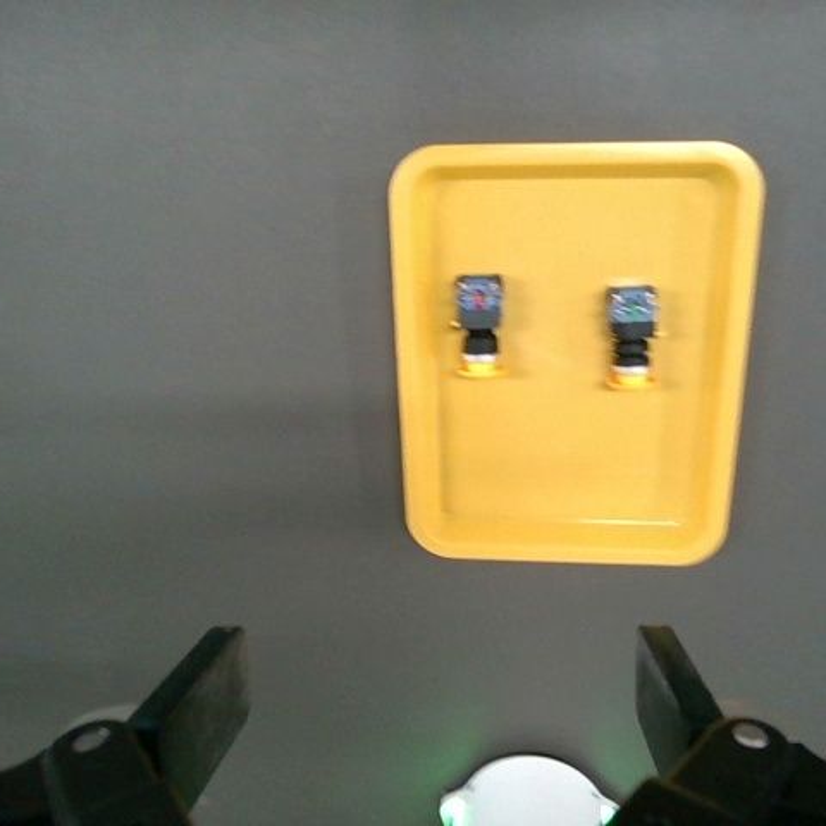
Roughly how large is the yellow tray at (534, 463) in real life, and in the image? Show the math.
Physical size ≈ 33.1 cm
Opposite edges: (577, 145), (577, 561)
Size in the image = 561 − 145 = 416 px
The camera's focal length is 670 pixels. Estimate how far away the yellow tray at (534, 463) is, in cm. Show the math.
Depth = focal length × physical size / size in the image = 670 × 33.1 / 416 = 53.3 cm
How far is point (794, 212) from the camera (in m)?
0.49
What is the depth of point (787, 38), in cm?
45.3
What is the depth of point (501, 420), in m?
0.56
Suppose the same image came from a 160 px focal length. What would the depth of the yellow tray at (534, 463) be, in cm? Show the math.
Depth = focal length × physical size / size in the image = 160 × 33.1 / 416 = 12.7 cm
